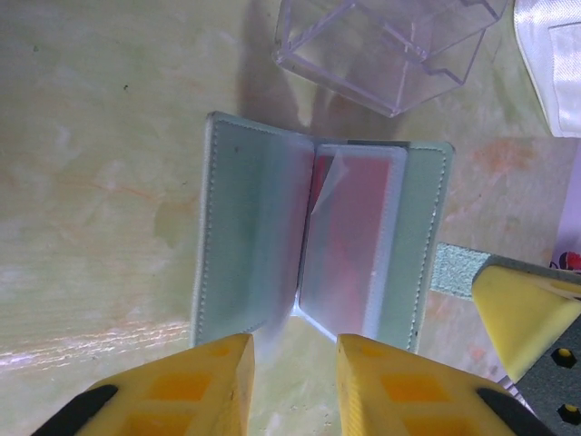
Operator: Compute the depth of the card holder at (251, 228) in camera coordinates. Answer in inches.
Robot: ~6.6 inches.
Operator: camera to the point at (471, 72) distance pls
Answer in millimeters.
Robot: ~300 millimeters.
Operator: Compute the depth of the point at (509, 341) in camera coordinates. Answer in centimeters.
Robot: ~12.3 centimeters.
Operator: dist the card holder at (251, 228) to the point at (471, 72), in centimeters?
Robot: ~25.2 centimeters.
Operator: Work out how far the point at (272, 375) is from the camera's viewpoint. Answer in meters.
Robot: ~0.214 meters.
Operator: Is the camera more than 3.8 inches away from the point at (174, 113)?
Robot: Yep.
